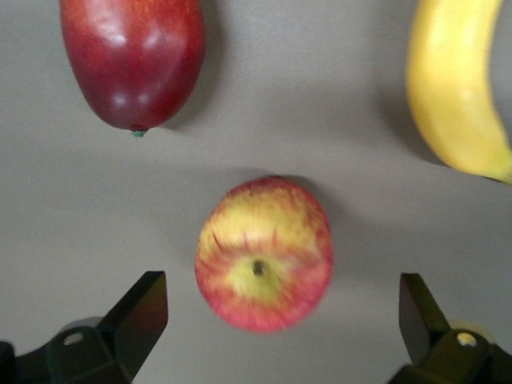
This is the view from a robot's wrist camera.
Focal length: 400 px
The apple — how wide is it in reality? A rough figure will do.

About 0.07 m

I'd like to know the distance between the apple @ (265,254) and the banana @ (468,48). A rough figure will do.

About 0.14 m

